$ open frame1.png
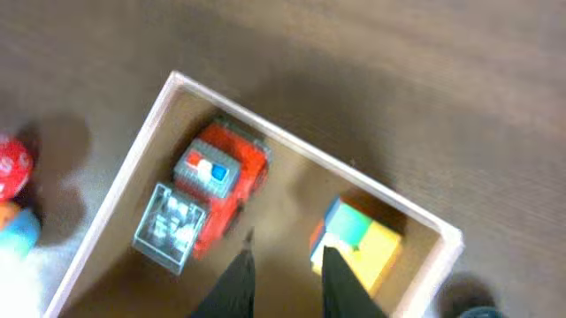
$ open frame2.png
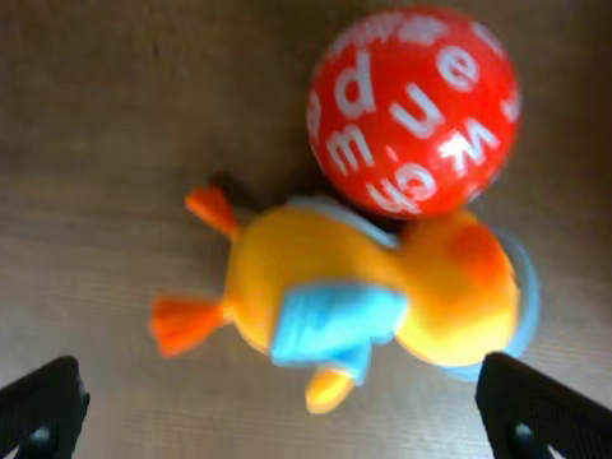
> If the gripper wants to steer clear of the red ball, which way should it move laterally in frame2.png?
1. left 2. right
1
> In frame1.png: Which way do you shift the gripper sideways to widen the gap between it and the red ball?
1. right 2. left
1
